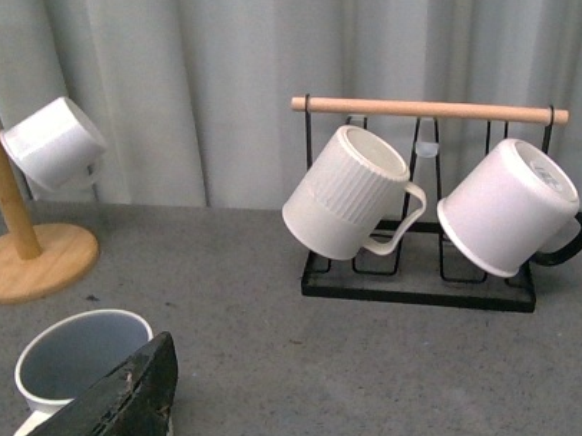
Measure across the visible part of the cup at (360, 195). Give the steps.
Physical span ≈ 11.4 cm
Endpoints: (318, 253), (394, 151)
Apparent span = √((394 − 318)² + (253 − 151)²) = 127 px
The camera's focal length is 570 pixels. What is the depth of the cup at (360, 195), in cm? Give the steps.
Depth = focal length × physical span / apparent span = 570 × 11.4 / 127 = 51.2 cm
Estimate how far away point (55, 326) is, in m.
0.37
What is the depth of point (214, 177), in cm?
70.5
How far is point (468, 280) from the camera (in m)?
0.57
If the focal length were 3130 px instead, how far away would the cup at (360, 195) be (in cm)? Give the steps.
Depth = focal length × physical span / apparent span = 3130 × 11.4 / 127 = 281.0 cm
